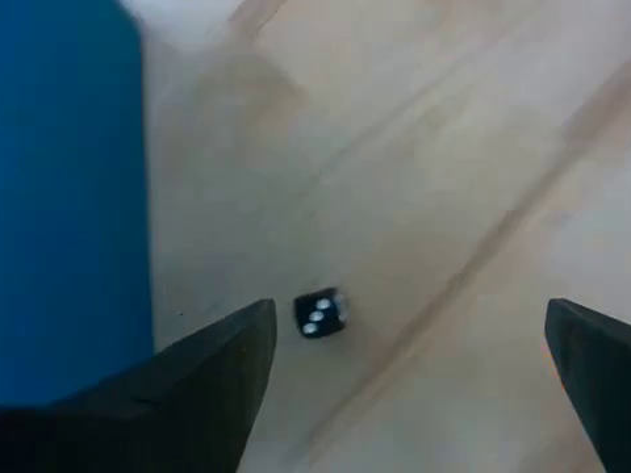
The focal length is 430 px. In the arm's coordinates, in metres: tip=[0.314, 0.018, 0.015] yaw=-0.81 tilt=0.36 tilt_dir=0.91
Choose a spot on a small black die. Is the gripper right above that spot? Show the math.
Small black die: at (317, 306)
Going straight down, the gripper lands at: (412, 298)
Gap right in the picture ≈ -0.029 m
Gap up in the picture ≈ -0.001 m
Picture right, in the arm's axes = (cos(yaw), sin(yaw)) = (cos(-0.81), sin(-0.81)) = (0.689, -0.724)
Picture up, in the arm's axes = (-sin(yaw), cos(yaw)) = (0.724, 0.689)
Move = gap right × picture right + gap up × picture up = -0.029 × (0.689, -0.724) + (-0.001) × (0.724, 0.689) = (-0.021, 0.020) m
Goal = tip + move = (0.314, 0.018) + (-0.021, 0.020) = (0.293, 0.038) m
Distance to move = √((-0.021)² + 0.020²) = 0.029 m
Lined up (within 0.02 m)? 0.029 ≥ 0.02, so no
